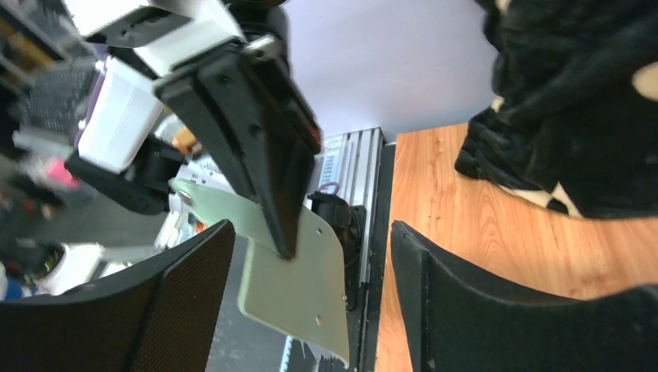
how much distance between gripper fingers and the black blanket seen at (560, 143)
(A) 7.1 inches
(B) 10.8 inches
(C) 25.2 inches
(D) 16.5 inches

D

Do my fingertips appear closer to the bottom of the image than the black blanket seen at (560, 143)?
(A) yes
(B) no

A

